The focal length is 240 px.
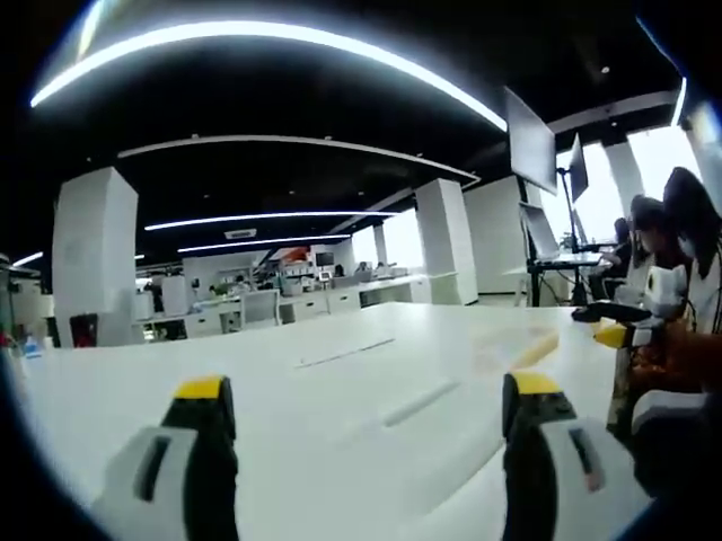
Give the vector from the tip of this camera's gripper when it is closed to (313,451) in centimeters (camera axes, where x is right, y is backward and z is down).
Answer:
(-6.0, -9.5, 16.7)

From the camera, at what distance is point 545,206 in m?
3.398

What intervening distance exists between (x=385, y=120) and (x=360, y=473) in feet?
10.266

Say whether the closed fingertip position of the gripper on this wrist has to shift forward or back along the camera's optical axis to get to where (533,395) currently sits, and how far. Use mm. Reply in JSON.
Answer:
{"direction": "back", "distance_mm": 59}

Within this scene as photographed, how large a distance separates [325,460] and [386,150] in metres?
3.478

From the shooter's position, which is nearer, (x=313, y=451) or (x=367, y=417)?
(x=313, y=451)

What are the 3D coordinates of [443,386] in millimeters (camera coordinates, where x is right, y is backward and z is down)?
(131, -345, 191)

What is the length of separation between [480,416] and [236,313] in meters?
2.475

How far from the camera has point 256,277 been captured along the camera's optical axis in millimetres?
5428

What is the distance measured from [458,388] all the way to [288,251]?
5623 millimetres

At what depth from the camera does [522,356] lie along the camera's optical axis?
1.155ft

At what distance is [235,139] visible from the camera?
201.4 cm

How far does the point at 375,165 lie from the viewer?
12.001ft

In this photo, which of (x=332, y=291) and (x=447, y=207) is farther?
(x=447, y=207)

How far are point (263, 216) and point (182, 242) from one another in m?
2.370

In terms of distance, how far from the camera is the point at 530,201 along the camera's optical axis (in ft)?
12.157

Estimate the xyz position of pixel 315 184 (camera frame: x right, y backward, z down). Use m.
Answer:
(-0.878, -3.973, -1.530)

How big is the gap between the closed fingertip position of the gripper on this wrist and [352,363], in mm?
427

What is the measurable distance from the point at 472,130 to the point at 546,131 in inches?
102.83

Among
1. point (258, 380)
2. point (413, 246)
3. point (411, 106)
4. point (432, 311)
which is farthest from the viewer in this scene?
point (413, 246)

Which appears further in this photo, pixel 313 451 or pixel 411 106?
pixel 411 106

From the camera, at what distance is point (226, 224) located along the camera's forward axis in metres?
4.703

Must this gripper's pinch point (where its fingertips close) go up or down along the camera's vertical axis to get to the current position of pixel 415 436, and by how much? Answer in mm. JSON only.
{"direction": "down", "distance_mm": 150}

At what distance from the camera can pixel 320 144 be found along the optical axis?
2758 mm

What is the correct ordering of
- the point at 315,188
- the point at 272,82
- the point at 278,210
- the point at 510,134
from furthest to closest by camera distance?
the point at 278,210, the point at 315,188, the point at 272,82, the point at 510,134

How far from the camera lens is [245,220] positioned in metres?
4.787

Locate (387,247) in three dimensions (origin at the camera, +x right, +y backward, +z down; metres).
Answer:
(0.600, -6.248, -0.608)
